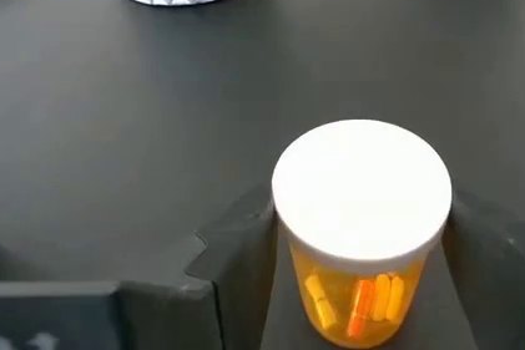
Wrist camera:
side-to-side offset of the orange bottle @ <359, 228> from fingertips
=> left: 0.2 cm
